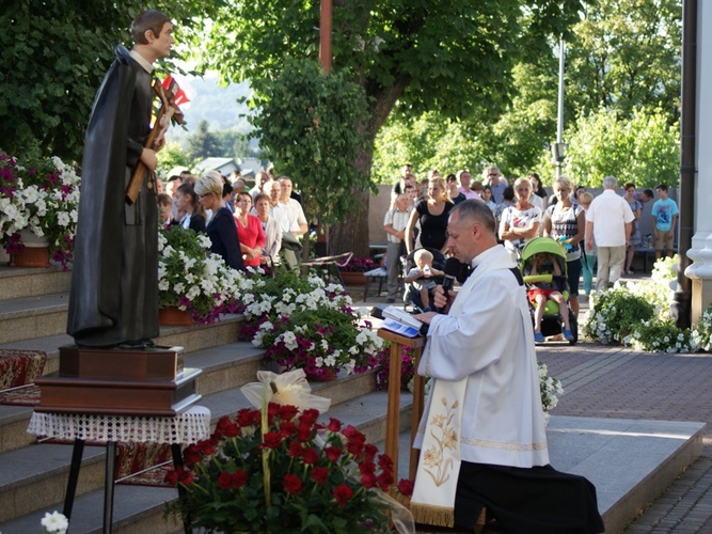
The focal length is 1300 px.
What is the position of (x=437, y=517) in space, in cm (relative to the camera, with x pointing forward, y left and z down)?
(696, -43, 134)

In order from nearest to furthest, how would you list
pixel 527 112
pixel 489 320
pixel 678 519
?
pixel 489 320
pixel 678 519
pixel 527 112

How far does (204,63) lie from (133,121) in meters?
21.4

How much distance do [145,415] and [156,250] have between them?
2.63 ft

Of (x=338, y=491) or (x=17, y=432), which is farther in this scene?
(x=17, y=432)

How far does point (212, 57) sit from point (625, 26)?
31584 mm

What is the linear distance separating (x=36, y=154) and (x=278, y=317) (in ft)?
7.13

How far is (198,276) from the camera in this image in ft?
30.6

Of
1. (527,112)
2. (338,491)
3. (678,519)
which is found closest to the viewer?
(338,491)

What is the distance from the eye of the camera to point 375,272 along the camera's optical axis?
2150 cm

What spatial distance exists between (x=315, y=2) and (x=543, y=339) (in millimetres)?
9188

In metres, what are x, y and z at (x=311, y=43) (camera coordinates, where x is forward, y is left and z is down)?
(23.38, 0.80, -4.01)

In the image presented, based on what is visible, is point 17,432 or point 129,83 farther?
point 17,432

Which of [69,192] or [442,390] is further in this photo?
[69,192]

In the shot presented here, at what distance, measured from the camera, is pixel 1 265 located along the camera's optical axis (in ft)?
30.7

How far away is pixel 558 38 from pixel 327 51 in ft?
30.3

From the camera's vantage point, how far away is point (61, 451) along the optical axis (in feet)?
22.7

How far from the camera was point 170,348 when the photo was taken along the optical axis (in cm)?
582

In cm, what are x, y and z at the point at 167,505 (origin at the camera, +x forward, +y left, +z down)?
(554, 80, 101)

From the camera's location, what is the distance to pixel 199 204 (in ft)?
39.6

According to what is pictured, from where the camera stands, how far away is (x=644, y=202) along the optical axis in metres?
36.2

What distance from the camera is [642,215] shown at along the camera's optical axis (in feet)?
119

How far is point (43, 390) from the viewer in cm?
564
